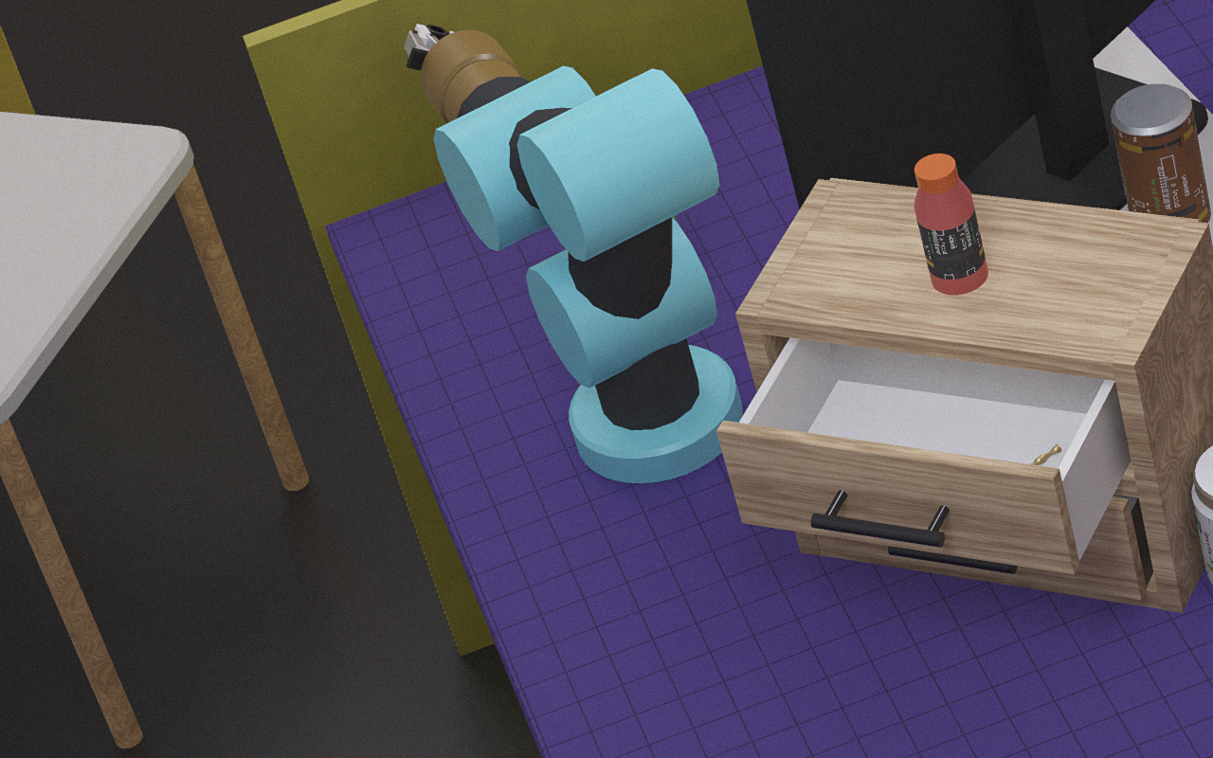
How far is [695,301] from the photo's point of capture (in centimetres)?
333.9

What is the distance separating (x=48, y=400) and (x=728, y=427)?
176.0 cm

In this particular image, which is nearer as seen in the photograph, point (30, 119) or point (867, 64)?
point (867, 64)

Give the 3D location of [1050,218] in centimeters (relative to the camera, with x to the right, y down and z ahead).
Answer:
(33.0, -11.9, 315.5)

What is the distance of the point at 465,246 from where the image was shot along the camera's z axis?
3704mm

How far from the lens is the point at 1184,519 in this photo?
3141mm

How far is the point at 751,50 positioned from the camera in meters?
3.906

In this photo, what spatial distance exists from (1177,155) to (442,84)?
1.953 feet

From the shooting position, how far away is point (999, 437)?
10.349ft

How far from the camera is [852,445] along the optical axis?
3043 mm

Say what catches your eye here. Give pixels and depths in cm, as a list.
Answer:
- bottle [949,227]: 307.2 cm

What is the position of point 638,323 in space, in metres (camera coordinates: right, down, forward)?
(0.025, -0.043, 3.325)

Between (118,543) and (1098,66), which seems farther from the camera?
(118,543)

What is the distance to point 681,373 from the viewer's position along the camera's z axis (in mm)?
3392

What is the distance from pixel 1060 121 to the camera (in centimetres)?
352.7

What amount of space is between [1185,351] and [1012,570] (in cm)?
20.7

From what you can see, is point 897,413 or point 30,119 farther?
point 30,119

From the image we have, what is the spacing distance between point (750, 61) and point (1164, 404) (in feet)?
3.070
